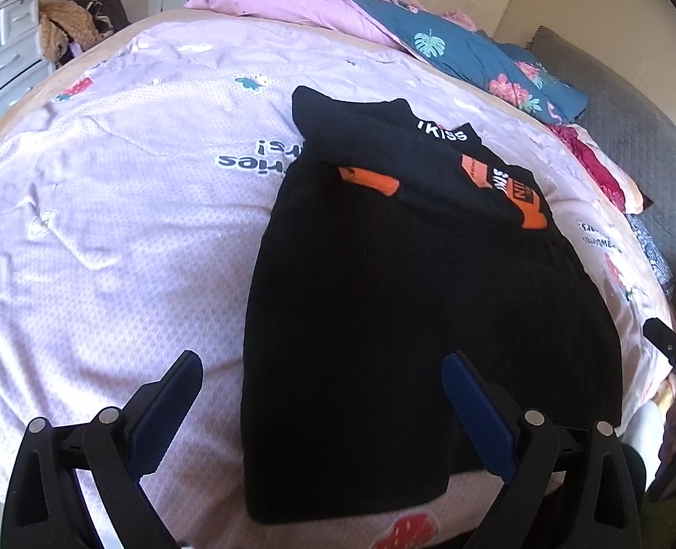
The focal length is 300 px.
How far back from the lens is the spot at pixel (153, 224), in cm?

18.0 centimeters.

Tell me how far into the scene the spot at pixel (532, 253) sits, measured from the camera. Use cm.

28.4 centimeters.

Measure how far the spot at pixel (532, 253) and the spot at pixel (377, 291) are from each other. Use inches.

8.8 inches.

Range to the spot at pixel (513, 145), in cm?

51.9 centimeters.

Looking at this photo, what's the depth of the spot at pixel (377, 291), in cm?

18.4 centimeters.

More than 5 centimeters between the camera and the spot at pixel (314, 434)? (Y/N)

Y.

